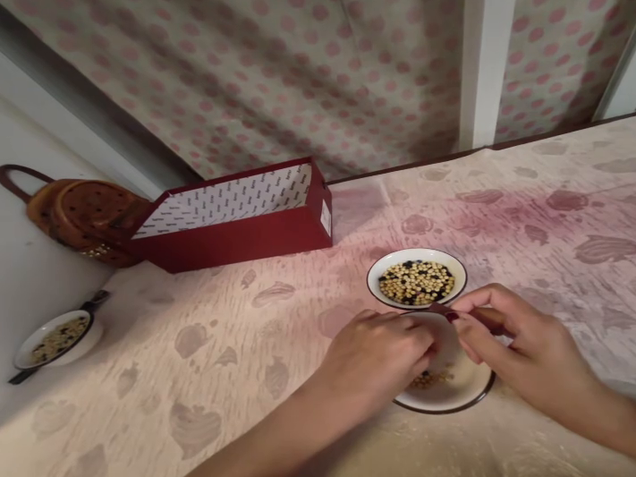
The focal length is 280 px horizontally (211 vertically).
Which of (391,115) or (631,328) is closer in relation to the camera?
(631,328)

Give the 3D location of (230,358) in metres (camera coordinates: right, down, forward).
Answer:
(-0.110, 0.203, 0.352)

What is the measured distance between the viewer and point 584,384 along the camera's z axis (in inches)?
5.79

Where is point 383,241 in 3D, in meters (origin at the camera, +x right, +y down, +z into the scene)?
(0.105, 0.007, 0.437)

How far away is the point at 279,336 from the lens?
0.35m

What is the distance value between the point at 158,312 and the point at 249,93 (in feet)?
1.93

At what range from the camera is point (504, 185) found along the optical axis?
1.492ft

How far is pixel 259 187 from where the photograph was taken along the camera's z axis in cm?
59.5

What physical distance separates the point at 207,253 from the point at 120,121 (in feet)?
2.04

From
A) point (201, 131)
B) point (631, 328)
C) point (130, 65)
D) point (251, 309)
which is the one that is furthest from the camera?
point (201, 131)

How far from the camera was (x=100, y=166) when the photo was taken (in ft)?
2.22

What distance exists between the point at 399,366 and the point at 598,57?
0.83 meters

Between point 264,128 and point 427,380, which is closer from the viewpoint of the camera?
point 427,380

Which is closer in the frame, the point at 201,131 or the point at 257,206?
the point at 257,206

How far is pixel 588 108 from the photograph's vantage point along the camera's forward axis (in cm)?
61.2

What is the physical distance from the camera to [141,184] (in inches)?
28.11

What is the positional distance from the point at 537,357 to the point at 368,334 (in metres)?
0.12

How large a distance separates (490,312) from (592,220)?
11.30 inches

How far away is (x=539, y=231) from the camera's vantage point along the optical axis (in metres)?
0.35

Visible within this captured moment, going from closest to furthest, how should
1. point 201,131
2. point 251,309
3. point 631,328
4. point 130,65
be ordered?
point 631,328, point 251,309, point 130,65, point 201,131

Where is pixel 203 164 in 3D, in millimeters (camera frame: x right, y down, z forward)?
(-292, -252, 781)

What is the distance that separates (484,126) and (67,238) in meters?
0.83

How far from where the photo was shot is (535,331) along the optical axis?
16.6 centimetres
